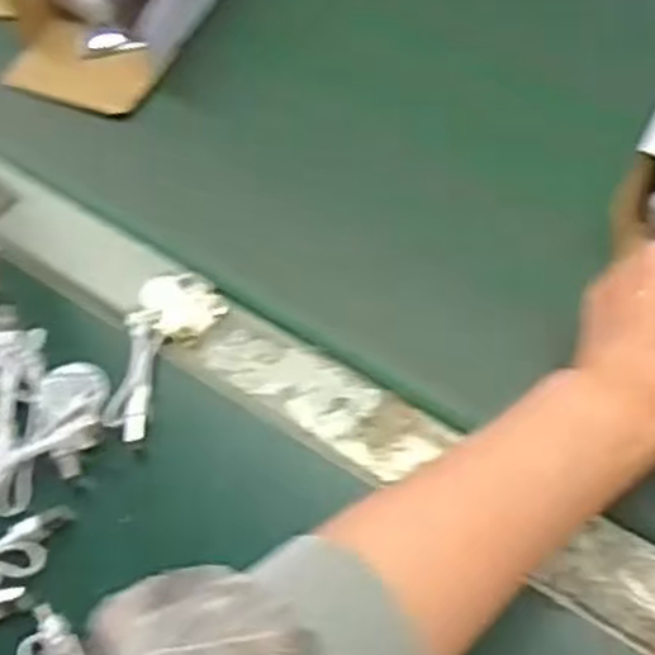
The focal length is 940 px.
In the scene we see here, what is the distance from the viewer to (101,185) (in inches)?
22.40

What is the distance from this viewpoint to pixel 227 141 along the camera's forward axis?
61.9 cm

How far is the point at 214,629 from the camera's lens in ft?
0.874

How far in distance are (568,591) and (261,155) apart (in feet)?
1.161

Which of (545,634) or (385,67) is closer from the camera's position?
(545,634)

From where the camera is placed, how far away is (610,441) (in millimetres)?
345

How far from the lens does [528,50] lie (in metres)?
0.667

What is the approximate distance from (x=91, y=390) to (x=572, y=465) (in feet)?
0.788

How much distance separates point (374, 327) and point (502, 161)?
155mm

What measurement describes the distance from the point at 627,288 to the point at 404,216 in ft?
0.972

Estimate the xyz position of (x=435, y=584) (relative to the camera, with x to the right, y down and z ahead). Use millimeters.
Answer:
(33, 78, 295)

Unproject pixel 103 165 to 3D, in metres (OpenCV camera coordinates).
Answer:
(-0.136, -0.099, 0.569)

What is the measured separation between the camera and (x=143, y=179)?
0.585 metres

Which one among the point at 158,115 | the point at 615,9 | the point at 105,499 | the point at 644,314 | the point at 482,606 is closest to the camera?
the point at 482,606

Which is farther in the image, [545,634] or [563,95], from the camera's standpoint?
[563,95]

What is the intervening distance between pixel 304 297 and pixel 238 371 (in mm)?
196

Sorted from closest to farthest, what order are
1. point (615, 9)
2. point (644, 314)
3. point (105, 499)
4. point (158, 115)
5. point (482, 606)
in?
point (482, 606) < point (644, 314) < point (105, 499) < point (158, 115) < point (615, 9)

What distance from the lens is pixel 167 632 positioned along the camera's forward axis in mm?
267

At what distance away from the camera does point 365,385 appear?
467 mm

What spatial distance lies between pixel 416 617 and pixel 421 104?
1.490ft

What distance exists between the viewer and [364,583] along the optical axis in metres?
0.287

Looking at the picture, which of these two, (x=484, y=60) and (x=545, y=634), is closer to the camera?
(x=545, y=634)

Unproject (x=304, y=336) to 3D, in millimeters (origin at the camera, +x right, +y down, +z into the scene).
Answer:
(-11, 4, 476)
